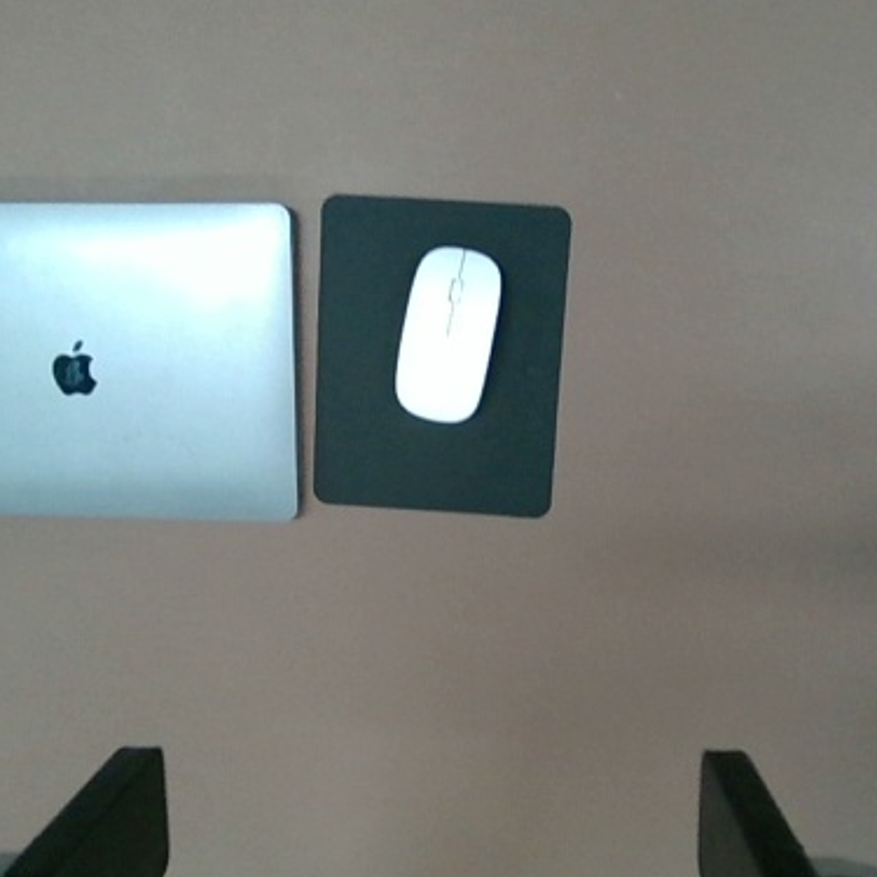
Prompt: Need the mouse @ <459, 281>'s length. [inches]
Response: about 4.4 in

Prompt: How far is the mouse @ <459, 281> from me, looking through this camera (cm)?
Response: about 58.1 cm

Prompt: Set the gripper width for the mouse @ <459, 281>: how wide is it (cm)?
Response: about 5.9 cm

